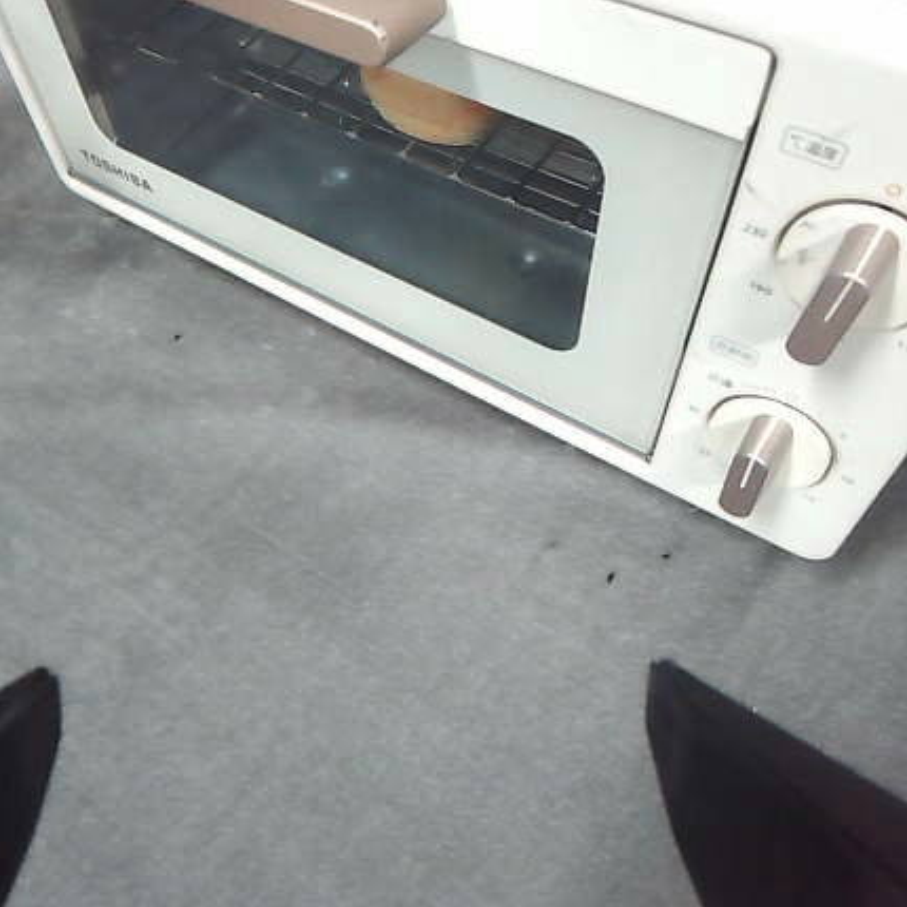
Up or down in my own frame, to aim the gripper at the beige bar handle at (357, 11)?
It's up in the gripper's frame.

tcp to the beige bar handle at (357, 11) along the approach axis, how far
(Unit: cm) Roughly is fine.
15 cm along the approach axis.

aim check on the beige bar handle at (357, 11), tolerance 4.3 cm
no

